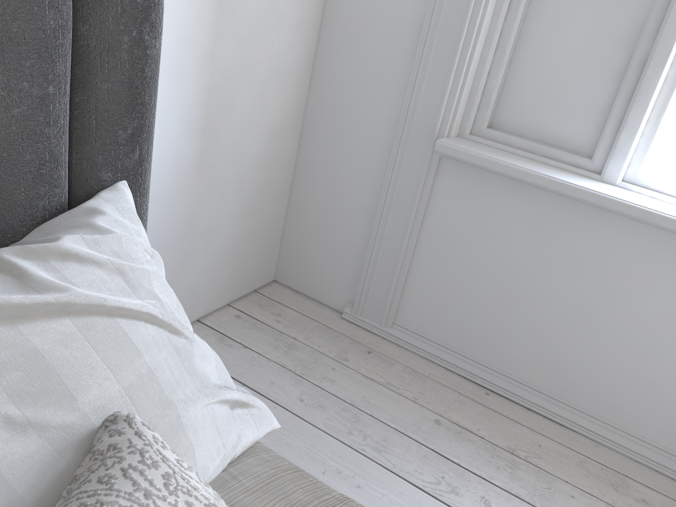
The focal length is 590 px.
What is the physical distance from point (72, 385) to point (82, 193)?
33 centimetres

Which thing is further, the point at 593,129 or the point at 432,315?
the point at 432,315

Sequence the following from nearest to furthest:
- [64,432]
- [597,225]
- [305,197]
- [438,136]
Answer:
1. [64,432]
2. [597,225]
3. [438,136]
4. [305,197]

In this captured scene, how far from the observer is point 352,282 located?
2.38m

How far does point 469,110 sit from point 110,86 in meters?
1.44

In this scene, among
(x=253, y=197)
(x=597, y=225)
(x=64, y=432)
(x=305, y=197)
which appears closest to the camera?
(x=64, y=432)

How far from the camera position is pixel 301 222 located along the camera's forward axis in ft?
7.96

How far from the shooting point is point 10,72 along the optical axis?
708 millimetres

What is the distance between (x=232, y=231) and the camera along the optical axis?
2.16 meters

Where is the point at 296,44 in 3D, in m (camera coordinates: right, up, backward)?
(-0.15, 0.73, -2.06)

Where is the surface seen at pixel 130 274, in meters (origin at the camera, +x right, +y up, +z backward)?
(-0.28, -0.03, -0.78)

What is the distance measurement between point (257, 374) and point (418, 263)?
28.6 inches

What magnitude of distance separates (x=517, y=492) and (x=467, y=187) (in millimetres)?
982

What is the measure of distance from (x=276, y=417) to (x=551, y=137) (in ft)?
4.25

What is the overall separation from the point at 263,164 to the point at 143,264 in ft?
4.52

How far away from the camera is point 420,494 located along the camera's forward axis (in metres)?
1.62

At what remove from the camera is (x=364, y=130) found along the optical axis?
217cm

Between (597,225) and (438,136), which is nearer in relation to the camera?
(597,225)

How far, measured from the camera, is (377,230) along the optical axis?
223 centimetres

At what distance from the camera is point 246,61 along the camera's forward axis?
1869 millimetres

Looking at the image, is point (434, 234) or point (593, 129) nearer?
point (593, 129)

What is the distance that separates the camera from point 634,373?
6.29ft

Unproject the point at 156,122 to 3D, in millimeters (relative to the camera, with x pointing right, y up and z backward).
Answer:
(-507, 361, -1637)
